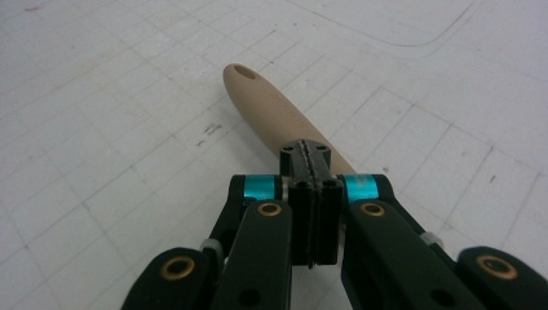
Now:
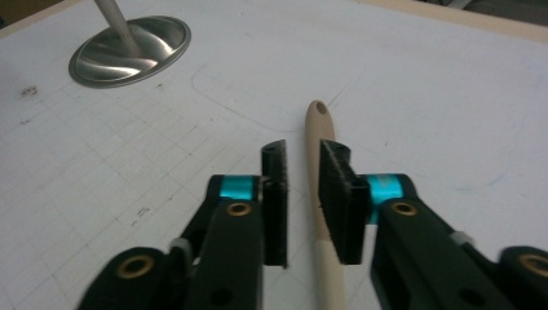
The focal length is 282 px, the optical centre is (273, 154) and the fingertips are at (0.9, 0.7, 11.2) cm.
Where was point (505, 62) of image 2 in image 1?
out of view
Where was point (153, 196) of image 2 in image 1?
[225, 110]
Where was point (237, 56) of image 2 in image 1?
out of view
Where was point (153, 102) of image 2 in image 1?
[209, 0]
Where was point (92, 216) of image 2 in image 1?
[136, 129]
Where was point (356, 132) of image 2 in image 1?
[504, 53]
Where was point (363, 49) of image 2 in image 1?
out of view
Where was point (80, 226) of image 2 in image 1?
[120, 141]
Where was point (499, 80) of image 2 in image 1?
out of view
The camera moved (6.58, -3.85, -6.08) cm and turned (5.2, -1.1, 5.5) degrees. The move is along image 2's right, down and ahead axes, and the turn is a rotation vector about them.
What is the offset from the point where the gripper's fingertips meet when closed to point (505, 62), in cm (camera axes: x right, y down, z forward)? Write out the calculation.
In image 1: out of view, so can't triangulate
Depth ≈ 25.4 cm
Right of the camera ≈ 21.1 cm
Down from the camera ≈ -8.4 cm
From the fingertips = (right, down, depth) - fingertips = (21.1, -8.4, 25.4) - (0.9, 0.7, 11.2) = (20.2, -9.1, 14.2) cm
Between the fingers? no
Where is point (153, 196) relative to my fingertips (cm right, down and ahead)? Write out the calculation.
In image 1: (225, 110)
Lens distortion: small
Without the rotation = (225, 110) rotated by (-5.2, 1.1, -5.5) degrees = (228, 140)
Parallax in x = 228 - 153 = 75 px
Pixels from centre = 228 - 273 = -45 px
Depth = (focal length * move right - pixels from centre * move ahead) / parallax = (282 * 6.58 - (-45) * (-6.08)) / 75 = (1855.56 - 273.6) / 75 = 1581.96 / 75 = 21.1 cm
Right of the camera = (x - centre x) * depth / focal length = (153 - 273) * 21.1 / 282 = -9.0 cm
Down from the camera = (y - centre y) * depth / focal length = (196 - 154) * 21.1 / 282 = 3.1 cm
From the fingertips = (right, down, depth) - fingertips = (-9.0, 3.1, 21.1) - (0.9, 0.7, 11.2) = (-9.9, 2.4, 9.9) cm
Between the fingers? no
